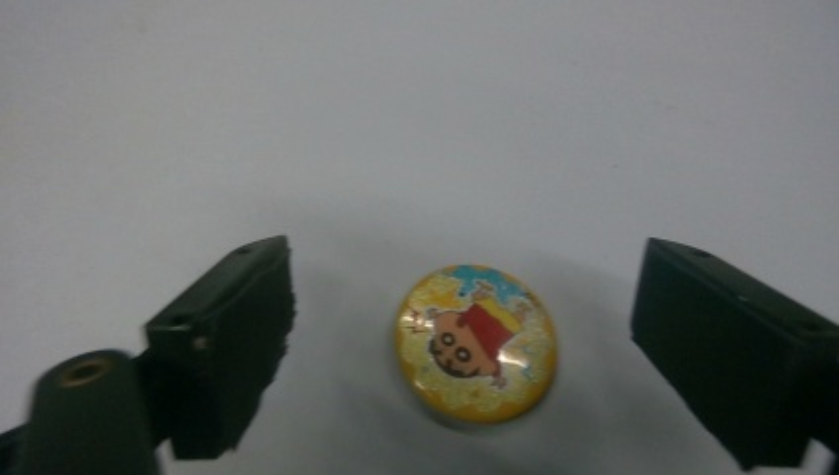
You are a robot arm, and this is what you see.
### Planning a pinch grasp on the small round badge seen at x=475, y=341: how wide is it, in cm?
Approx. 4.4 cm.

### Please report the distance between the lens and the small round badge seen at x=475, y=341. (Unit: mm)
Approx. 118 mm.

